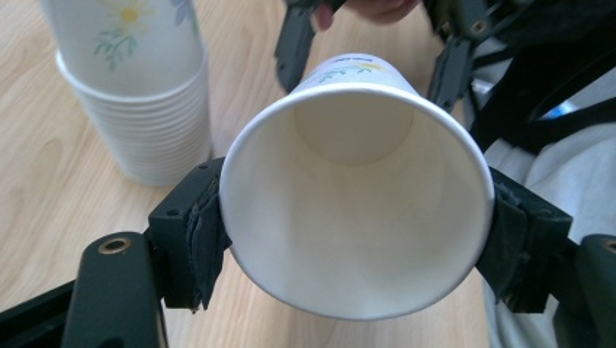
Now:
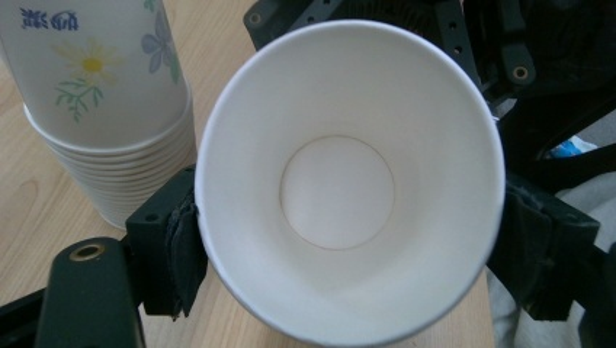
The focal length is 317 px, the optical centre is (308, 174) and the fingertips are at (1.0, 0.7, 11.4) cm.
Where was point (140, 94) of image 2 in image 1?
[167, 45]
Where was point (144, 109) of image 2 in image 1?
[170, 59]
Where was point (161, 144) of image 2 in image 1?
[183, 94]
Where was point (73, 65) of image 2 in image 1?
[113, 15]
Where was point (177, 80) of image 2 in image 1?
[197, 32]
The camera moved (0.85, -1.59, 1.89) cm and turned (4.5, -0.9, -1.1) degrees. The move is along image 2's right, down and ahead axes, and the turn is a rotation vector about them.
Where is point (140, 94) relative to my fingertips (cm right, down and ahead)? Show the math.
Match in image 1: (167, 45)
Lens distortion: small
Corrected for the turn = (167, 45) rotated by (-4.5, 0.9, 1.1) degrees = (179, 71)
Disparity in x = 179 − 140 = 39 px
Pixels from centre = 179 − 308 = -129 px
Depth = (focal length × move right − pixels from centre × move ahead) / disparity = (317 × 0.85 − (-129) × 1.89) / 39 = (269.45 − (-243.81)) / 39 = 513.26 / 39 = 13.2 cm
Right of the camera = (x − centre x) × depth / focal length = (140 − 308) × 13.2 / 317 = -7.0 cm
Down from the camera = (y − centre y) × depth / focal length = (94 − 174) × 13.2 / 317 = -3.3 cm
Offset = (right, down, depth) − fingertips = (-7.0, -3.3, 13.2) − (1.0, 0.7, 11.4) = (-8.0, -4.0, 1.8) cm
Between the fingers? no
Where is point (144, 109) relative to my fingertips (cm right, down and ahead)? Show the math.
Match in image 1: (170, 59)
Lens distortion: small
Corrected for the turn = (170, 59) rotated by (-4.5, 0.9, 1.1) degrees = (181, 85)
Disparity in x = 181 − 144 = 37 px
Pixels from centre = 181 − 308 = -127 px
Depth = (focal length × move right − pixels from centre × move ahead) / disparity = (317 × 0.85 − (-127) × 1.89) / 37 = (269.45 − (-240.03)) / 37 = 509.48 / 37 = 13.8 cm
Right of the camera = (x − centre x) × depth / focal length = (144 − 308) × 13.8 / 317 = -7.1 cm
Down from the camera = (y − centre y) × depth / focal length = (109 − 174) × 13.8 / 317 = -2.8 cm
Offset = (right, down, depth) − fingertips = (-7.1, -2.8, 13.8) − (1.0, 0.7, 11.4) = (-8.1, -3.5, 2.4) cm
Between the fingers? no
